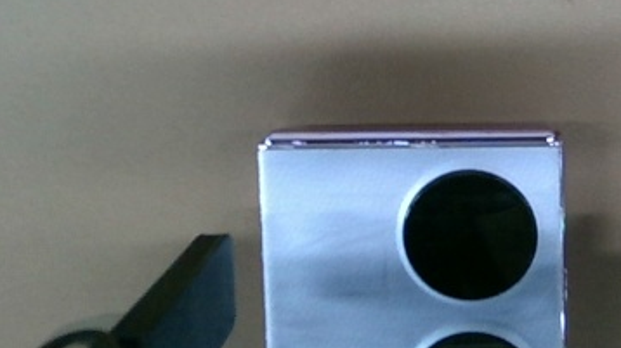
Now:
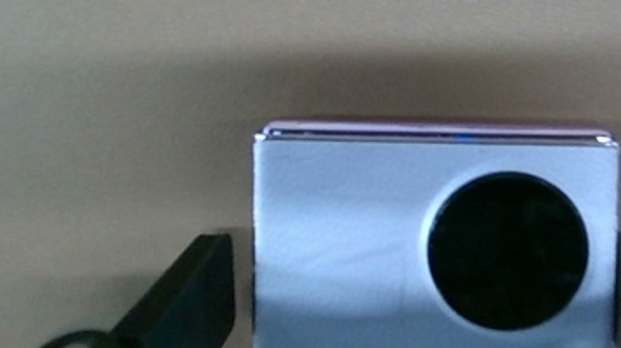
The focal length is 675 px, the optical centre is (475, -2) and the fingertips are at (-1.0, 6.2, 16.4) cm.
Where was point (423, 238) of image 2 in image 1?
[399, 226]
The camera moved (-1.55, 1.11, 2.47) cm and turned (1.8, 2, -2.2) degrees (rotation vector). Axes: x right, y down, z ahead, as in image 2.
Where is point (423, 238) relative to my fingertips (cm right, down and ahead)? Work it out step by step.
Same point in image 1: (399, 226)
Lens distortion: small
With the camera's turn undone = (399, 226) rotated by (-1.8, -2, 2.2) degrees = (365, 247)
Disparity in x = 365 - 423 = -58 px
Pixels from centre = 365 - 475 = -110 px
Depth = (focal length * move right - pixels from centre * move ahead) / disparity = (675 * (-1.55) - (-110) * 2.47) / (-58) = (-1046.25 - (-271.7)) / (-58) = -774.55 / (-58) = 13.4 cm
Right of the camera = (x - centre x) * depth / focal length = (423 - 475) * 13.4 / 675 = -1.0 cm
Down from the camera = (y - centre y) * depth / focal length = (238 - (-2)) * 13.4 / 675 = 4.8 cm
Offset = (right, down, depth) - fingertips = (-1.0, 4.8, 13.4) - (-1.0, 6.2, 16.4) = (0.0, -1.4, -3.0) cm
Between the fingers? maybe
